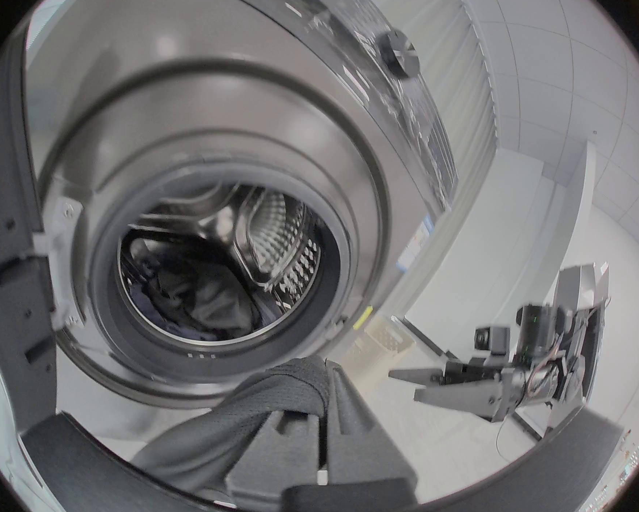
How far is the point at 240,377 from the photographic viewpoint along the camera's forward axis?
0.845 feet

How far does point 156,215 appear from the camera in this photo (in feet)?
1.070

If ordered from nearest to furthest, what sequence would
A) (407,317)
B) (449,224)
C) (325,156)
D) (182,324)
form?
(325,156) → (182,324) → (449,224) → (407,317)

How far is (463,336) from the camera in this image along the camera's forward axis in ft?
5.923

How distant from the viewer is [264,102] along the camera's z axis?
12.0 centimetres

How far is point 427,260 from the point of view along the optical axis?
188.2 cm

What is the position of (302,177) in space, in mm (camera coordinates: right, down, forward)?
(-16, -73, 168)

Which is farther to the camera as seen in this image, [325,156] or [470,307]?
[470,307]

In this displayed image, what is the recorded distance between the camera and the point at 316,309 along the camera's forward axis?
31.0 centimetres

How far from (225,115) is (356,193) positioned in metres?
0.155

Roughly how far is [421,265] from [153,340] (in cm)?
212.6

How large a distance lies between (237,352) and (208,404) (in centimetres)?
11.4

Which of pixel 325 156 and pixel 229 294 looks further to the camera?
pixel 229 294

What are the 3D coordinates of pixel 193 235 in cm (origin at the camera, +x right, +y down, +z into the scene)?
(-29.0, -4.9, 38.4)

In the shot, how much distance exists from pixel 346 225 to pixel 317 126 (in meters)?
0.117

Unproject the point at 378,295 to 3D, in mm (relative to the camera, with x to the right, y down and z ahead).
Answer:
(114, 75, 350)

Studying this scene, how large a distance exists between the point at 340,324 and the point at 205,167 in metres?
0.315

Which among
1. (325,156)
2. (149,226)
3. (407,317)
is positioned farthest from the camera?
(407,317)

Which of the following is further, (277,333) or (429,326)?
(429,326)

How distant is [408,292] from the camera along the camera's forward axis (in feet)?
6.609

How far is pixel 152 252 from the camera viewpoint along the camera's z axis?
1.154 ft

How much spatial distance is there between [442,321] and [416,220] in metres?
2.350

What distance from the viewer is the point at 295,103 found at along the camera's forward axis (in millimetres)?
131
